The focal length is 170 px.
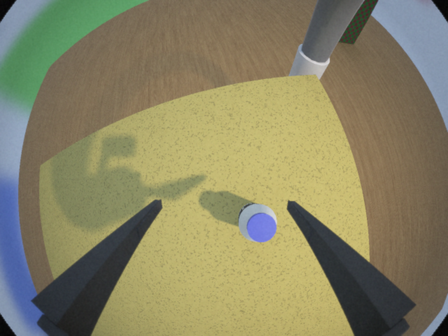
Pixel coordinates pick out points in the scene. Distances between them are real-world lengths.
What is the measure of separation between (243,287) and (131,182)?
11.71 inches

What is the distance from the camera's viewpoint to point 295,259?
249 millimetres

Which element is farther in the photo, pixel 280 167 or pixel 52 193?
pixel 52 193

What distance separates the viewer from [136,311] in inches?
9.66

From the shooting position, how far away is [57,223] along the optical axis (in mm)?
304

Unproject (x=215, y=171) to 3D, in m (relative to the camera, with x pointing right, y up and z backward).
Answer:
(-0.014, -0.006, -0.293)

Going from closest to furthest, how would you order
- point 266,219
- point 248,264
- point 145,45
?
1. point 266,219
2. point 248,264
3. point 145,45

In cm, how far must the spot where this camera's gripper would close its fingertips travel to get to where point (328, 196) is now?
24.1

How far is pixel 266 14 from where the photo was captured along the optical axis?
1.579 meters

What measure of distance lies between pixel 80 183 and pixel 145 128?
0.236 m

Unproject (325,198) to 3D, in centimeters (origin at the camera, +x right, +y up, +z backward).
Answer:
(18.8, -5.6, -26.5)

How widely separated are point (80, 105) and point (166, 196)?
2380 mm

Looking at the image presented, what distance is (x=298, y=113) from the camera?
0.301 metres

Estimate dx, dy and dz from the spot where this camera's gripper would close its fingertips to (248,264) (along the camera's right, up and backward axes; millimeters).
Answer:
(42, -140, -133)

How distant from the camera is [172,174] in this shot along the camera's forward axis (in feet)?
0.980

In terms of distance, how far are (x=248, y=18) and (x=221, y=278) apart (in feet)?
8.475

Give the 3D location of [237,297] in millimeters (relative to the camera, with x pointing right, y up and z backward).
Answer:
(25, -242, -243)

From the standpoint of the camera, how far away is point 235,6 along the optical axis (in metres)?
1.669

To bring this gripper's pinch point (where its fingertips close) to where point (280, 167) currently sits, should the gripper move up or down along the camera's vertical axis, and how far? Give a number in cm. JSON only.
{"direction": "up", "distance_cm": 2.9}

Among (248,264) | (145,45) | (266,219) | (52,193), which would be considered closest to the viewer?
(266,219)

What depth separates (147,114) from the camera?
13.00 inches

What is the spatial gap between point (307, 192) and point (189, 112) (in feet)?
0.905

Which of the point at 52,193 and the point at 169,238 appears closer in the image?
the point at 169,238

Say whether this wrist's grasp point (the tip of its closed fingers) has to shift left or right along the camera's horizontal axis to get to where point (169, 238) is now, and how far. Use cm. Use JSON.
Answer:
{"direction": "left", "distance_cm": 10.2}

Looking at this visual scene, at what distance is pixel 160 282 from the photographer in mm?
259

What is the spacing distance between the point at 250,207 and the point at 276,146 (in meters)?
0.146

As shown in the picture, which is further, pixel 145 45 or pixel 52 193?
pixel 145 45
